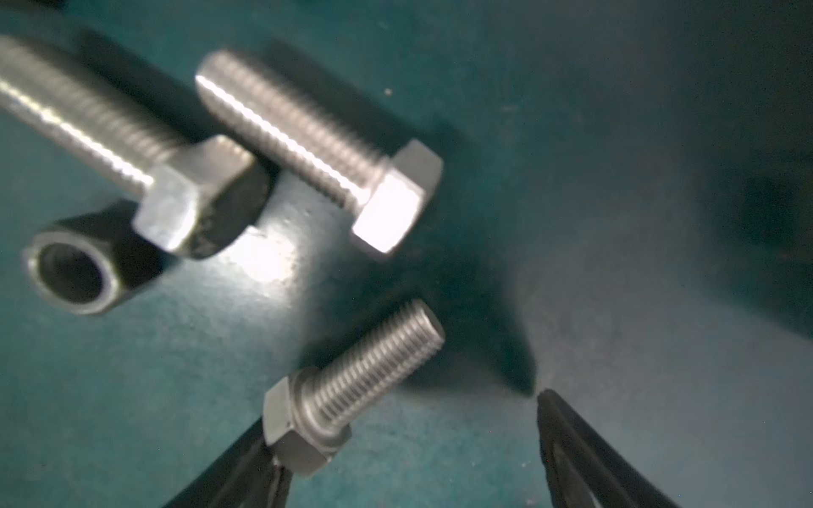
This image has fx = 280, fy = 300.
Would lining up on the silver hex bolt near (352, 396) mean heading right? No
